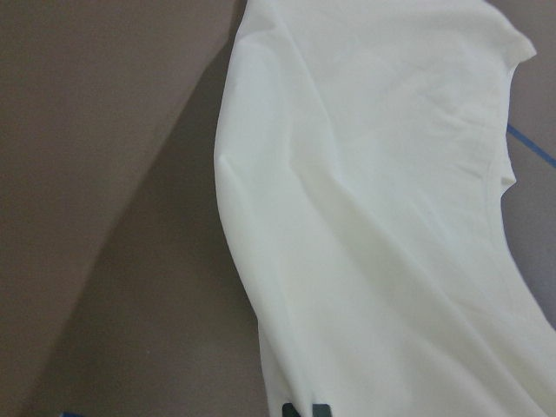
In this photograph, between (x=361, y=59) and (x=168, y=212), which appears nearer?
(x=168, y=212)

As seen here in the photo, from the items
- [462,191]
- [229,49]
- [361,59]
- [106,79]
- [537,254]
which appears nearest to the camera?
[106,79]

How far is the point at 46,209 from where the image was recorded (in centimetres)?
25.2

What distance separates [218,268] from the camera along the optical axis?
0.29 m

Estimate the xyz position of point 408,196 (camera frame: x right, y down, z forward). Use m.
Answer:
(0.115, -0.012, 0.356)

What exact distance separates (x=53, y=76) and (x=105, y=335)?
0.562 ft

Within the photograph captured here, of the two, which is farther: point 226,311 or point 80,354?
point 226,311

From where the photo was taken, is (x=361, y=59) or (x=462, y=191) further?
(x=462, y=191)

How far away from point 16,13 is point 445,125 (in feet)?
1.19

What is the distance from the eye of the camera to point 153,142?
285 mm

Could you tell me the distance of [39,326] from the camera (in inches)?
9.63

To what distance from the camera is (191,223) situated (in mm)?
291

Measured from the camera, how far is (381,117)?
1.185 feet

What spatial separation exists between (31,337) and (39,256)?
0.159 feet

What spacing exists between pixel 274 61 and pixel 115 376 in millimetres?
255

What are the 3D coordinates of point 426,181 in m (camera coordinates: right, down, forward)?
(0.138, -0.028, 0.374)

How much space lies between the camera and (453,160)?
39.8cm

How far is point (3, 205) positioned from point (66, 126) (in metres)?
0.06

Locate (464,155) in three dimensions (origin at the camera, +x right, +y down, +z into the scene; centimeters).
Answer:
(18.7, -5.6, 40.7)

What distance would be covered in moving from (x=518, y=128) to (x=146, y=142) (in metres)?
0.42

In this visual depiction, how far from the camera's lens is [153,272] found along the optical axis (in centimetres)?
27.6

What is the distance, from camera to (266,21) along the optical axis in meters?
0.33

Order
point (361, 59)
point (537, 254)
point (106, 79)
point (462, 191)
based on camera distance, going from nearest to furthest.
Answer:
point (106, 79)
point (361, 59)
point (462, 191)
point (537, 254)
